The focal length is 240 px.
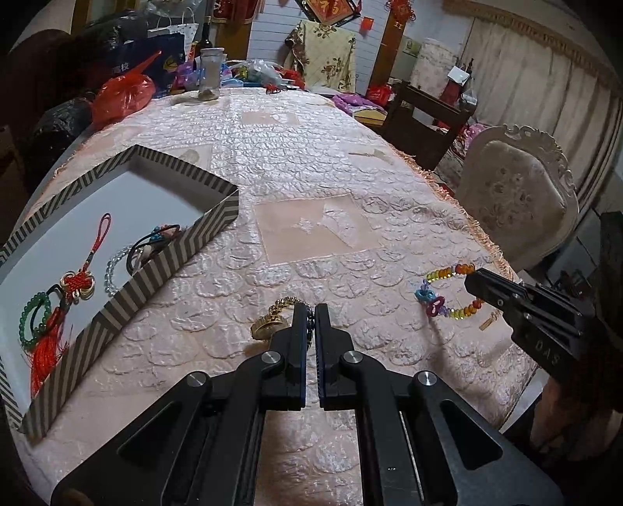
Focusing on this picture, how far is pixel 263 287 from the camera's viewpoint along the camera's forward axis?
20.6cm

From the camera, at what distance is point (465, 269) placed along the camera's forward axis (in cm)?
17.2

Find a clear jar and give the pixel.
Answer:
(211,74)

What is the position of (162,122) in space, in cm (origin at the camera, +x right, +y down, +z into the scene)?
(-34.5, -31.6, 43.0)

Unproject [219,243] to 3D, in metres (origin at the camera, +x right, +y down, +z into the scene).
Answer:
(-0.089, -0.011, 0.230)

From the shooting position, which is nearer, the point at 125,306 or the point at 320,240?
the point at 125,306

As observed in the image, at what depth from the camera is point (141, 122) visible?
420mm

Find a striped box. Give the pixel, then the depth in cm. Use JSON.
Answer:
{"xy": [182, 253], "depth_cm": 19.4}

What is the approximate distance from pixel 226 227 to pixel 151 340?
140mm

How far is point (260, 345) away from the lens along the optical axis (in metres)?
0.171

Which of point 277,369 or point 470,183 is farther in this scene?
point 470,183

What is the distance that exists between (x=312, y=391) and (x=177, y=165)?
11.51 inches

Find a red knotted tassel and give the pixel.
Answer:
(78, 284)

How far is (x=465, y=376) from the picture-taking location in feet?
0.572

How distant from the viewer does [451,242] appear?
310 mm

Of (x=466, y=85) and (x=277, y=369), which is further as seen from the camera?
(x=466, y=85)

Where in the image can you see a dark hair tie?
(156,241)

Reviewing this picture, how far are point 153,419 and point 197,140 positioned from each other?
1.489 ft

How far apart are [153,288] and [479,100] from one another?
390.2 cm

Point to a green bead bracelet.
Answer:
(35, 315)

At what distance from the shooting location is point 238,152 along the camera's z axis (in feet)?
1.179

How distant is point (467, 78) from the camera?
2.099 metres

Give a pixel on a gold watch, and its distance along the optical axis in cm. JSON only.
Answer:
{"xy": [268, 325], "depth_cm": 14.7}
